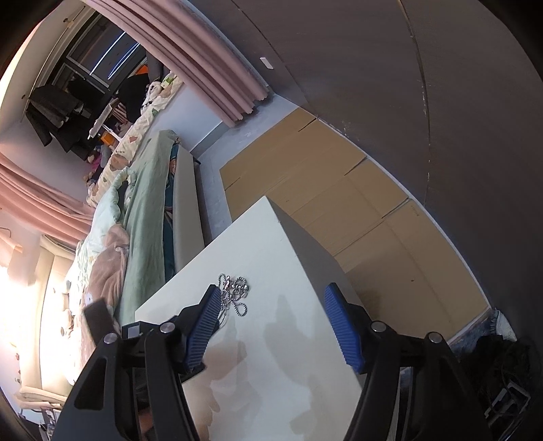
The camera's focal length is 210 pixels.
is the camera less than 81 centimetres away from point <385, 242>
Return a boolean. True
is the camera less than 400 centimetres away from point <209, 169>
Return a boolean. True
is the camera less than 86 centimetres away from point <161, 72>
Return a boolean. False
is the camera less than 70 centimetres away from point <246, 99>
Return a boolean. False
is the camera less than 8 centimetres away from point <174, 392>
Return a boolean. True
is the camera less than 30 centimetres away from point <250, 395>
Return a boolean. True
